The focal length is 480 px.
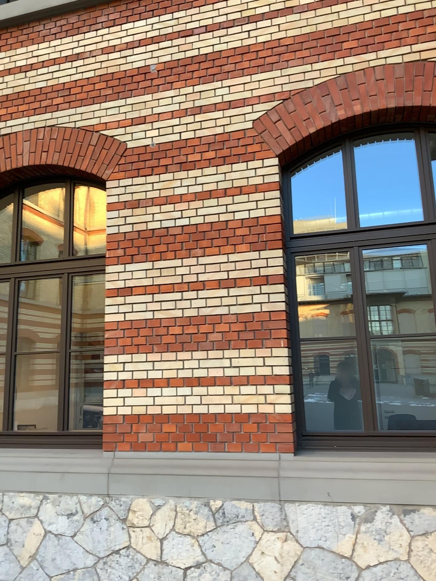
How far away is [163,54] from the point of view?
4457mm

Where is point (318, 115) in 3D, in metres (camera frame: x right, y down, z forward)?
(0.82, -1.37, 3.93)

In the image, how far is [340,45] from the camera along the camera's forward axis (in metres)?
4.00

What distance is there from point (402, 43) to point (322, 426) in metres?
3.12

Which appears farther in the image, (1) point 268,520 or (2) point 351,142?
(2) point 351,142

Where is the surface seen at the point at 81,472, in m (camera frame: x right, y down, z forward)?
(-1.08, 1.50, 3.86)

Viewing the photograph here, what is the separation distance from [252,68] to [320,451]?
320cm

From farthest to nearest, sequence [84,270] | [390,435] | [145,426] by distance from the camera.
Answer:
[84,270], [145,426], [390,435]

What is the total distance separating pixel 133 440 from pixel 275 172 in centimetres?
246

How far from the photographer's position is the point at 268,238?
12.7ft

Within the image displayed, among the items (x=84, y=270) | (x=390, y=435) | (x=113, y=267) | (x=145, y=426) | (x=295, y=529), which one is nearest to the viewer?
(x=295, y=529)

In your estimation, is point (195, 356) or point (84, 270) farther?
point (84, 270)

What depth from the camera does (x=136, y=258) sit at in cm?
415

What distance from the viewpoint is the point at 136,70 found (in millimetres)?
4543

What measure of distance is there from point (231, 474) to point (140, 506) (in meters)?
0.75

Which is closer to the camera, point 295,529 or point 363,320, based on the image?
point 295,529

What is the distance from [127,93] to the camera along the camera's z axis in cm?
454

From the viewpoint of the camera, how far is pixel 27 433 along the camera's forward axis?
4453 millimetres

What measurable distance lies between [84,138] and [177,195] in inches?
44.9

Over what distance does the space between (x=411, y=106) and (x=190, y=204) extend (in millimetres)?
1904

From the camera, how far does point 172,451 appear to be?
376 cm

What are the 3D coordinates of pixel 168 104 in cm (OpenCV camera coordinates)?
(-44, -163, 436)

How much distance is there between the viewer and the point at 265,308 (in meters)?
3.80
